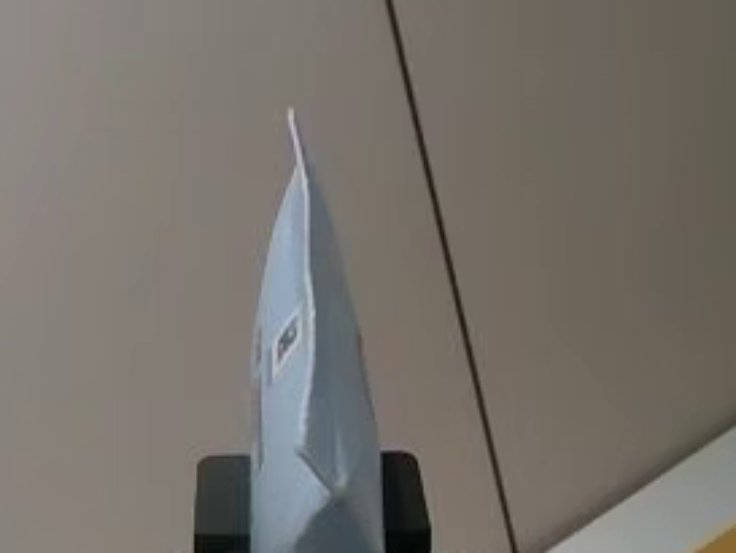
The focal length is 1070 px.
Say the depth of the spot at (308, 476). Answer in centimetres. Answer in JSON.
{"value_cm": 13.9}

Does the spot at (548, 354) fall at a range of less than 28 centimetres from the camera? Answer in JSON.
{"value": false}

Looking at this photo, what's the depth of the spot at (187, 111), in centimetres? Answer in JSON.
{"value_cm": 48.3}

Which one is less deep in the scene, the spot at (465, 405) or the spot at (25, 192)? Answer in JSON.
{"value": "spot at (25, 192)"}

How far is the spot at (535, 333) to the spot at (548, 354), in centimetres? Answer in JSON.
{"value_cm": 2.1}

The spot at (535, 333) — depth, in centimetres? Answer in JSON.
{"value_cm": 64.2}

